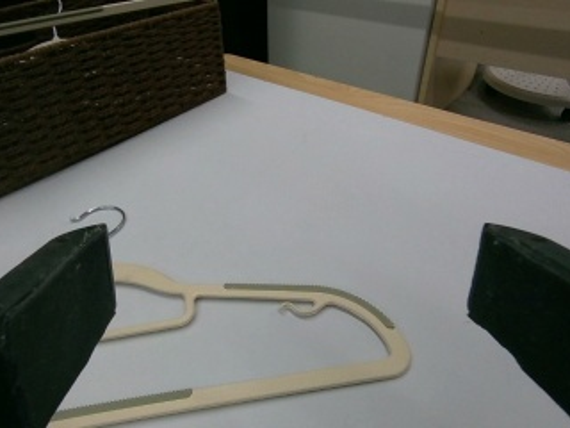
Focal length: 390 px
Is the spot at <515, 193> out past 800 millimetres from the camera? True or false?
false
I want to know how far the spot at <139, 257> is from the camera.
Depth: 31.1 centimetres.
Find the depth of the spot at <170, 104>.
It's roughly 47.9 centimetres from the lens.
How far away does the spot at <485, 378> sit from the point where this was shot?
The depth is 23.1 centimetres.
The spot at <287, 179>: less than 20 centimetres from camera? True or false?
false
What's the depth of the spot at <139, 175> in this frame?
Roughly 40.0 centimetres.
